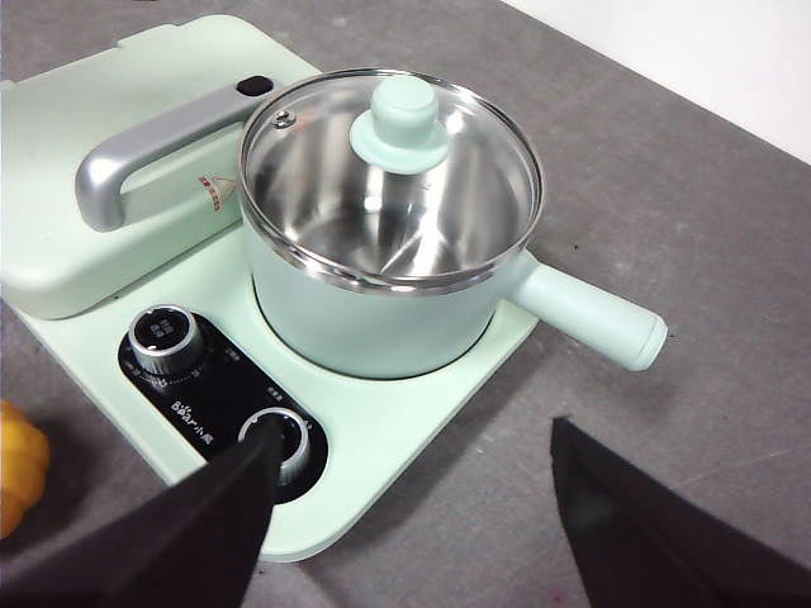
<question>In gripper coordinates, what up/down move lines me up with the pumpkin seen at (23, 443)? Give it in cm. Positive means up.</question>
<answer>-9.9</answer>
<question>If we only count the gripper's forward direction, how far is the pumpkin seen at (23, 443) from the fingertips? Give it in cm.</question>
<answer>14.0</answer>
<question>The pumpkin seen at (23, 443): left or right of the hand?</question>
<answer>left</answer>
